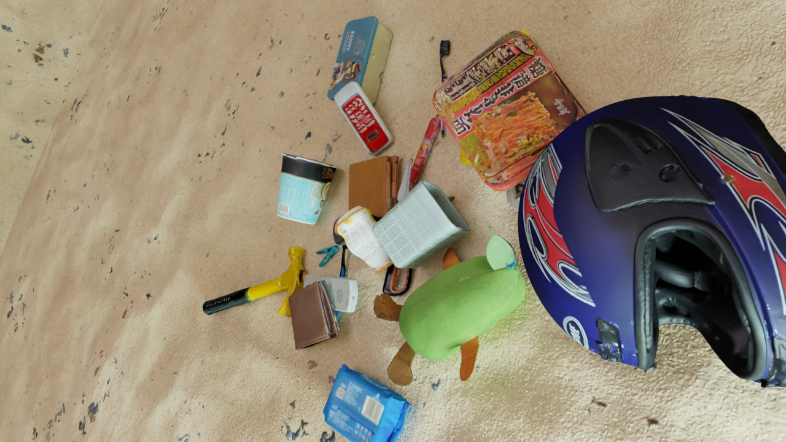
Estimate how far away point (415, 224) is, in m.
0.809
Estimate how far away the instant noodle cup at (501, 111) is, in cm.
79.8
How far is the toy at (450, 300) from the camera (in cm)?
79.7
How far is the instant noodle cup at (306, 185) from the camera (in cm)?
107.9
